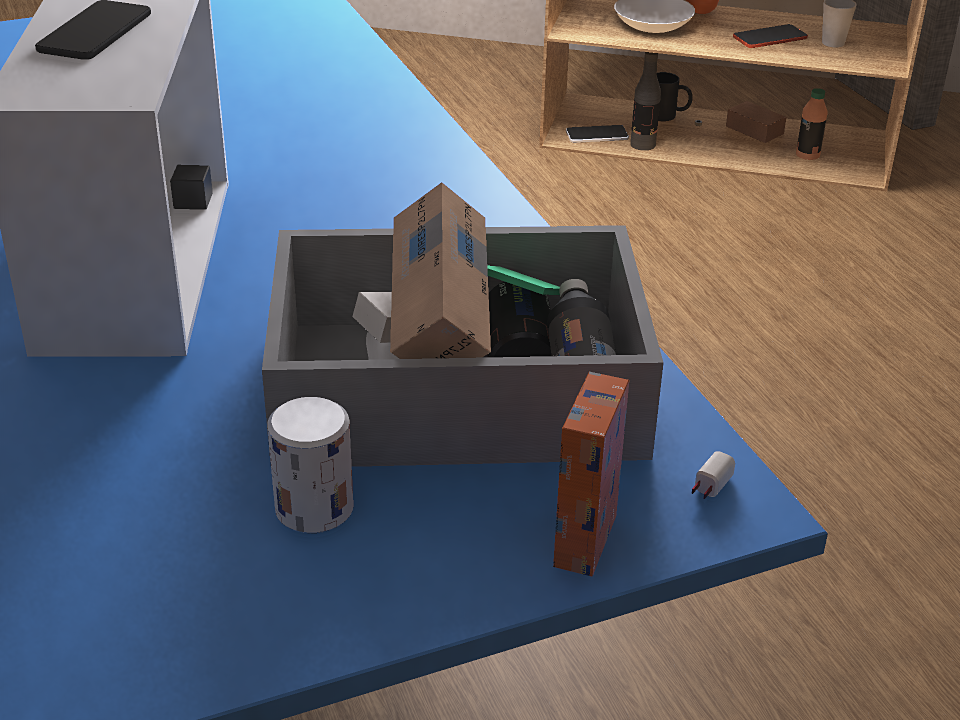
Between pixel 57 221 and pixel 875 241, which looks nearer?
pixel 57 221

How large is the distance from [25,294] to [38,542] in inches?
12.37

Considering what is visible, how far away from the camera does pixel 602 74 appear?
11.895ft

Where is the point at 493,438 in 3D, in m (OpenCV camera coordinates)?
(0.013, 0.077, 1.370)

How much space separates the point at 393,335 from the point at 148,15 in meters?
0.503

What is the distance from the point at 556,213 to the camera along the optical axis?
9.934 feet

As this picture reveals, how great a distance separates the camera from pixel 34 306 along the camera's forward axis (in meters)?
1.486

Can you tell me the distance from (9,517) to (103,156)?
0.365 metres

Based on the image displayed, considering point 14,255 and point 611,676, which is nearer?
point 14,255

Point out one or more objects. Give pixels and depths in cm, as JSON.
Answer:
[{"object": "box", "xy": [440, 279], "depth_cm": 133.9}]

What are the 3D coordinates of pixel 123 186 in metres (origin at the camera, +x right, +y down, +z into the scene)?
(-0.360, -0.175, 1.406)

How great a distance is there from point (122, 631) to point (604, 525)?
0.434m

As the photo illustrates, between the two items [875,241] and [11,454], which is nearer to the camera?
[11,454]

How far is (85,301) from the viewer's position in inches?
58.44

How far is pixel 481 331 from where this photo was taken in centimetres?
134.4

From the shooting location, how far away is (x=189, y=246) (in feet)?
5.576

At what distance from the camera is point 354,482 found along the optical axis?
1.362 m

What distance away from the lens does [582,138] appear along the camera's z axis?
10.795 feet
